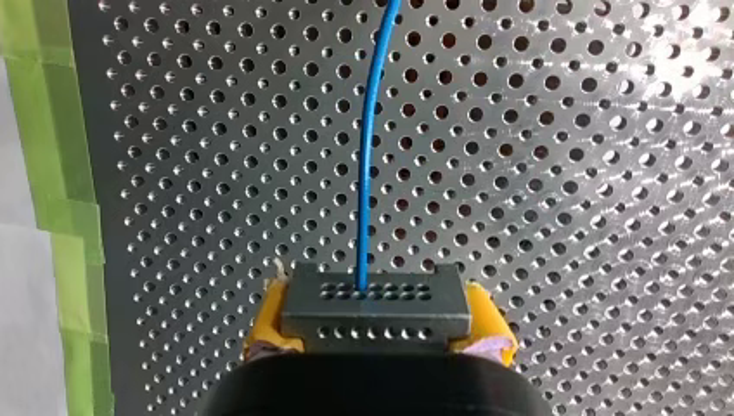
Question: how far apart the perforated table near 561,174 and the point at 433,245
Answer: Around 90 mm

Question: The point at 674,136 and the point at 288,260: distance?
Answer: Around 249 mm

Question: camera to the perforated table near 561,174 distance pls
Answer: Around 314 mm

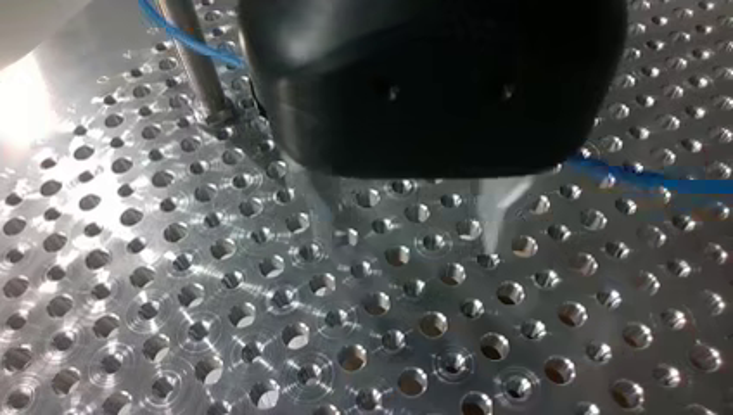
Question: how far apart the point at 101,42 and the perforated table near 260,344
Answer: Around 189 mm

Question: The point at 89,344 and the point at 395,232: distance?
Answer: Around 109 mm

Question: camera to the point at 388,386 distance pls
Answer: Around 161 mm

